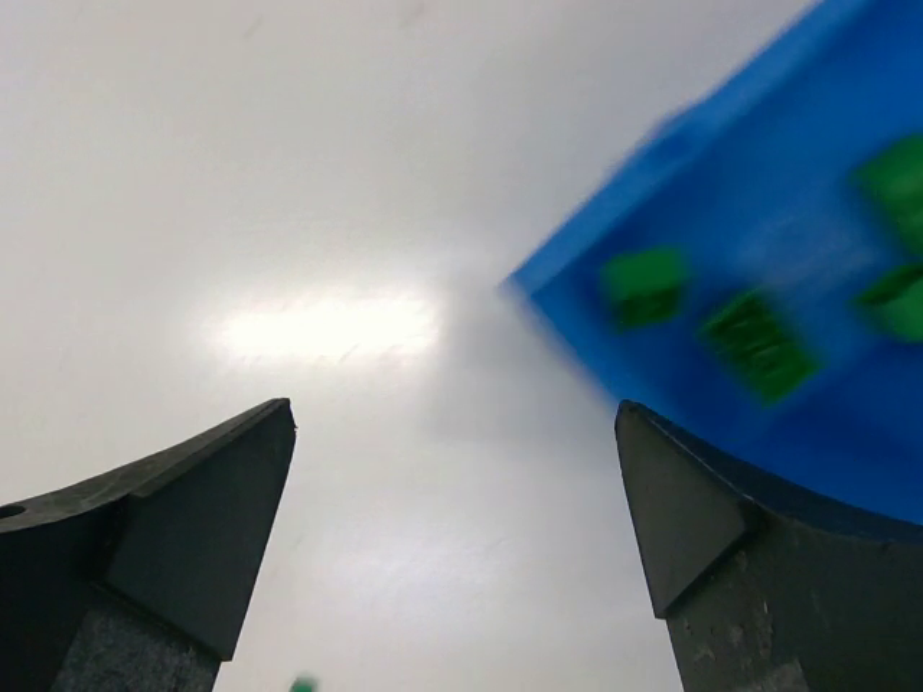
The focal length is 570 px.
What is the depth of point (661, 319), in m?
0.273
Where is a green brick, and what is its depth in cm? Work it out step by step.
Position in the image: (891, 302)
Opposite edges: (891, 271), (891, 335)
Span in the image = 335 - 271 = 64 px
Physical span ≈ 3.0 cm
Distance from the camera = focal length * physical span / span in the image = 570 * 3.0 / 64 = 26.7 cm
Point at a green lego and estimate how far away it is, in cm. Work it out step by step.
Position in the image: (744, 332)
Opposite edges: (724, 307), (792, 389)
Span in the image = sqrt((792 - 724)^2 + (389 - 307)^2) = 107 px
Physical span ≈ 4.8 cm
Distance from the camera = focal length * physical span / span in the image = 570 * 4.8 / 107 = 25.6 cm
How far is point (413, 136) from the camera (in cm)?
27.9
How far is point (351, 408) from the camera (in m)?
0.296
